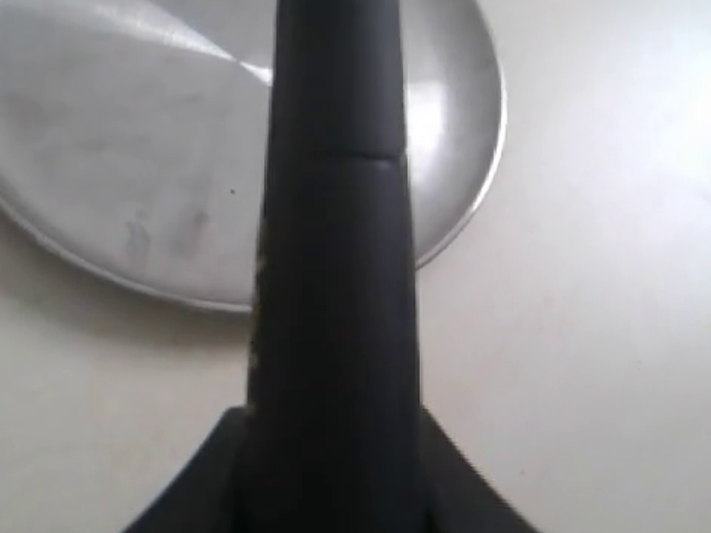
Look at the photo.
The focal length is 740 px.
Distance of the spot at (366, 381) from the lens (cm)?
About 8.6 cm.

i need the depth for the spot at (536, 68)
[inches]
About 16.0 in.

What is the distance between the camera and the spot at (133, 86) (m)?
About 0.329 m.

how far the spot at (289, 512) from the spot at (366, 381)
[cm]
About 1.7 cm.

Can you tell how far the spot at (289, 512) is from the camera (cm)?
About 8.1 cm.

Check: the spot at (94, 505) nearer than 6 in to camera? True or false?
False.

